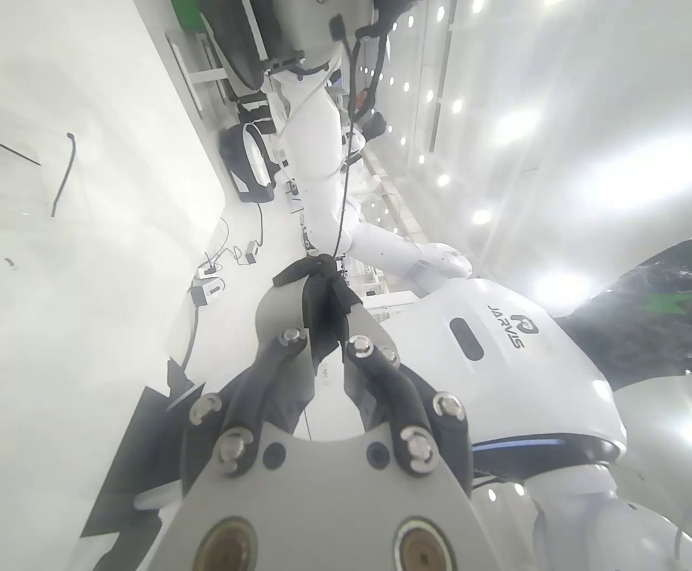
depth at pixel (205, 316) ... 1.64 metres
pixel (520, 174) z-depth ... 3.95 metres
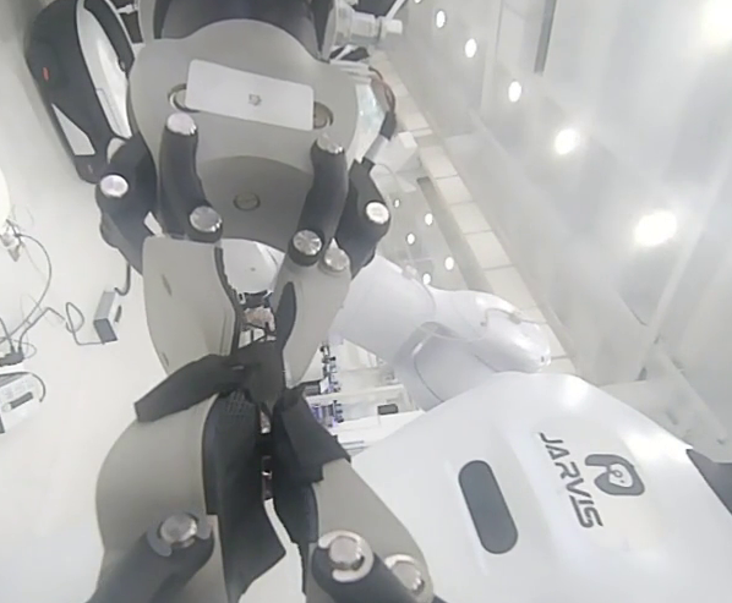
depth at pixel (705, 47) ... 4.82 metres
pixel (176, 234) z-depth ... 0.15 metres
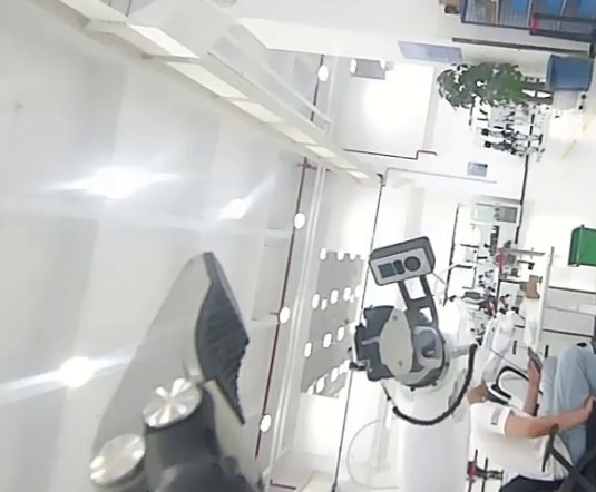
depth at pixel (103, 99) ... 5.45 metres
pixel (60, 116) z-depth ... 5.13 metres
